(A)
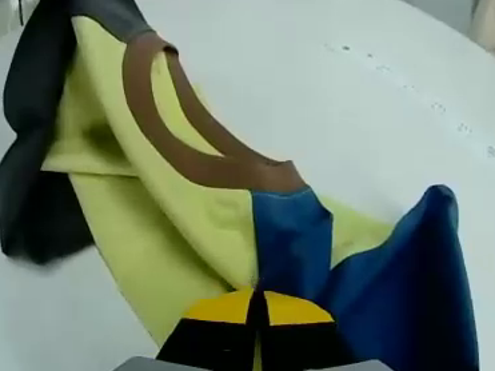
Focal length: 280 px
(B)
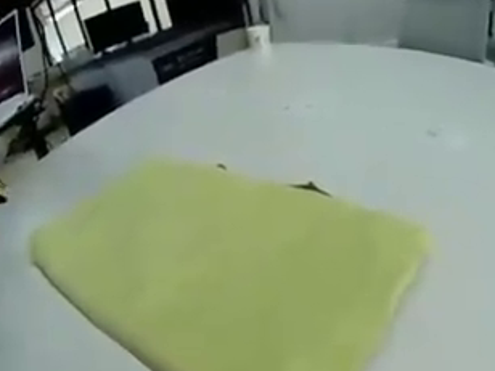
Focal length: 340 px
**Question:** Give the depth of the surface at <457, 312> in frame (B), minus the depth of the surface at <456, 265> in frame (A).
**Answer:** 8.2cm

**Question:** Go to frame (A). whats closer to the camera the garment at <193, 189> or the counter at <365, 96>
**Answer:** the garment

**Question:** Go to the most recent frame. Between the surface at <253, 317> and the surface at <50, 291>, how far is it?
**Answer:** 22.3cm

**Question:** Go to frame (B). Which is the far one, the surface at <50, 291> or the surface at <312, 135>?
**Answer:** the surface at <312, 135>

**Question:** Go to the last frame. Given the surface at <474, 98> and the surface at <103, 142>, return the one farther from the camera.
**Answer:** the surface at <103, 142>

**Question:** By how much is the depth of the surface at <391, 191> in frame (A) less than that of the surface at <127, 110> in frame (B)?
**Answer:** 59.0cm

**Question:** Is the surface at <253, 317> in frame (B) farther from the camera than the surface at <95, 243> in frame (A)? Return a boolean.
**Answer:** true

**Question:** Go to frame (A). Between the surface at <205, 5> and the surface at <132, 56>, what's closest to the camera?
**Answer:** the surface at <132, 56>

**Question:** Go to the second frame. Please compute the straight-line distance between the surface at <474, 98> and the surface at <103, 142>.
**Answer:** 70.7cm

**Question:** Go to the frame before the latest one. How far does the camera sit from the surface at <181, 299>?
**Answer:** 13.2cm

